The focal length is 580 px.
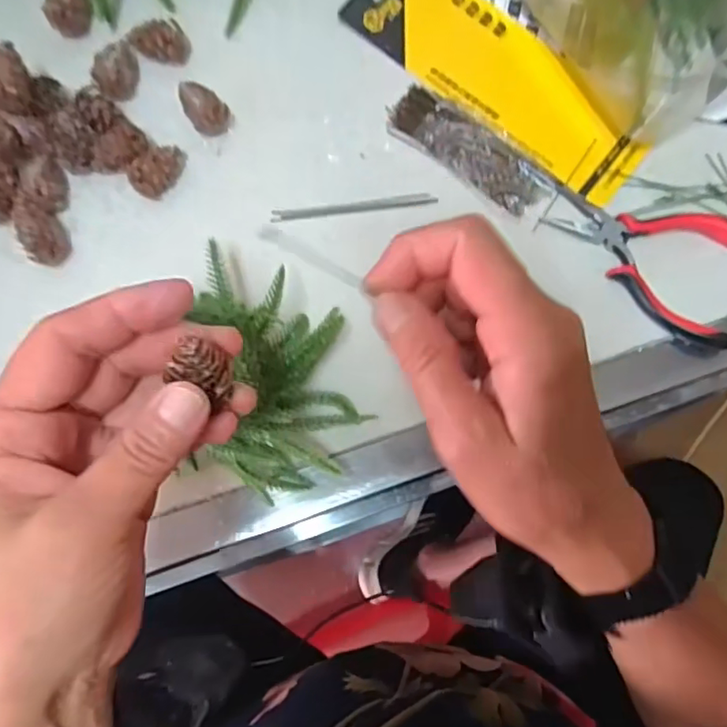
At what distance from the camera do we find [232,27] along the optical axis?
0.429 metres

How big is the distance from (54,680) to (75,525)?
51 millimetres

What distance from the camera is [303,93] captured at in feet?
1.364

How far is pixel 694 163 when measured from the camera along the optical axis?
1.304 ft

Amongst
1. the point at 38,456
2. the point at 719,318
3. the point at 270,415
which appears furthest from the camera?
the point at 719,318

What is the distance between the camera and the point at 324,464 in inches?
12.37

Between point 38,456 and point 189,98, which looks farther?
point 189,98

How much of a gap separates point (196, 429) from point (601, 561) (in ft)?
0.496

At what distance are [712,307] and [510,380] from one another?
261mm

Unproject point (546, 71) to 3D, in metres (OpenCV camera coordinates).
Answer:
(0.126, -0.194, 0.416)

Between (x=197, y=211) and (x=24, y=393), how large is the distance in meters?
0.226

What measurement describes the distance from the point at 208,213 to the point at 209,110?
6.0 centimetres

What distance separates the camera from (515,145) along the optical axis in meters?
0.397

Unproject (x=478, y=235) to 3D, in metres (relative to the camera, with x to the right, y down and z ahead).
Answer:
(0.039, -0.040, 0.195)

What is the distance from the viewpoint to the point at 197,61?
42.4 cm

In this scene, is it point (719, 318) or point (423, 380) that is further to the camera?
point (719, 318)

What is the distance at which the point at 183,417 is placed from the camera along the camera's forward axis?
0.638 feet

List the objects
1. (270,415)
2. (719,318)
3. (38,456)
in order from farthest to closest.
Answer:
(719,318), (270,415), (38,456)

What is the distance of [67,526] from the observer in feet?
0.581

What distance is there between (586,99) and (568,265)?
11.6 centimetres

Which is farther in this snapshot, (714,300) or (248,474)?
(714,300)

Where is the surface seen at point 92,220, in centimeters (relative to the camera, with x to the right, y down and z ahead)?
(-16.5, -8.4, 39.4)

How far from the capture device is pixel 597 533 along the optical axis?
19.6 centimetres
